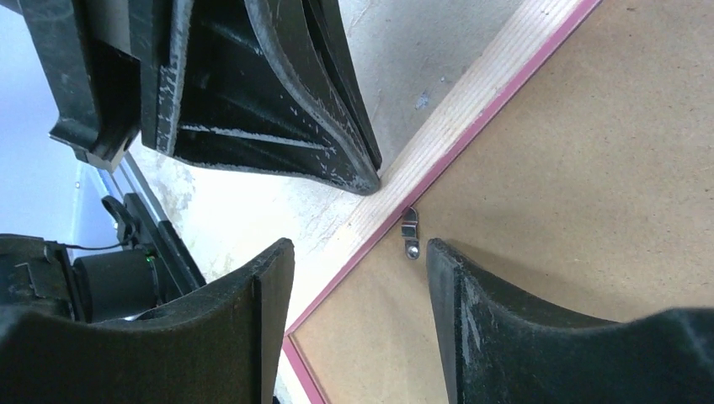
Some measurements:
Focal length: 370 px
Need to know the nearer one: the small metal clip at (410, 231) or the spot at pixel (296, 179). Pretty sure it's the small metal clip at (410, 231).
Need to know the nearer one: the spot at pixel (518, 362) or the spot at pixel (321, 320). Pretty sure it's the spot at pixel (518, 362).
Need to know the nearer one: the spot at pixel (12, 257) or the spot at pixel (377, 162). Pretty sure it's the spot at pixel (377, 162).
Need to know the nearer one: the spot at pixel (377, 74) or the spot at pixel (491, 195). Pretty sure it's the spot at pixel (491, 195).
